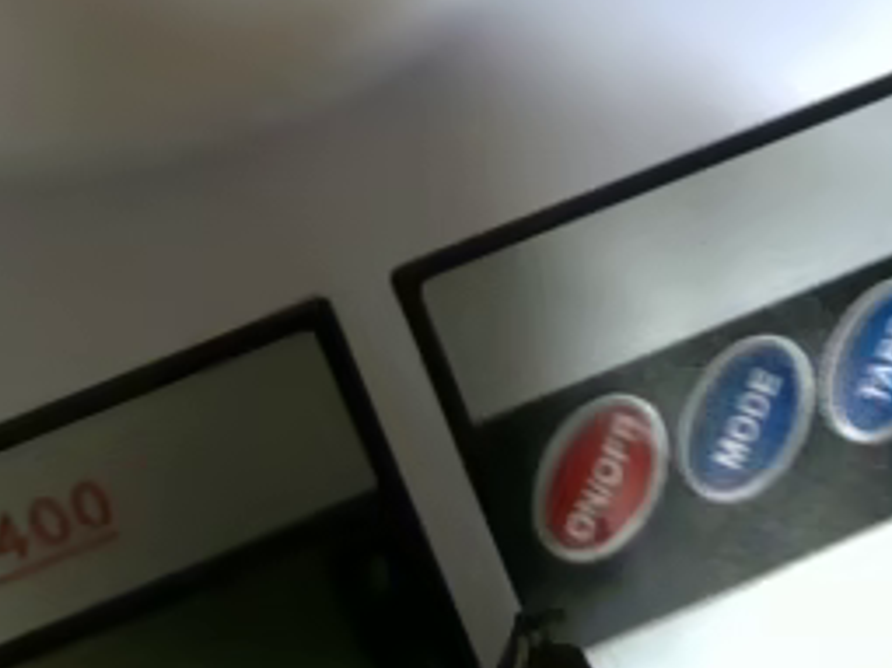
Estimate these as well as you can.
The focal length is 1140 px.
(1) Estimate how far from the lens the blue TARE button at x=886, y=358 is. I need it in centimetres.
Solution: Its depth is about 10 centimetres.
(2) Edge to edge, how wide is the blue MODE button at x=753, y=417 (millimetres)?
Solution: The blue MODE button at x=753, y=417: about 10 millimetres.
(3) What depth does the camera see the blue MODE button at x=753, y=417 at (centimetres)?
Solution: Looks like 10 centimetres.
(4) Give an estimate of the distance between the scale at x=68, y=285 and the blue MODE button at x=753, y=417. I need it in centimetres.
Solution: I get 6 centimetres.
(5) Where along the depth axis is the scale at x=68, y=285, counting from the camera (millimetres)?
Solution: Roughly 91 millimetres.
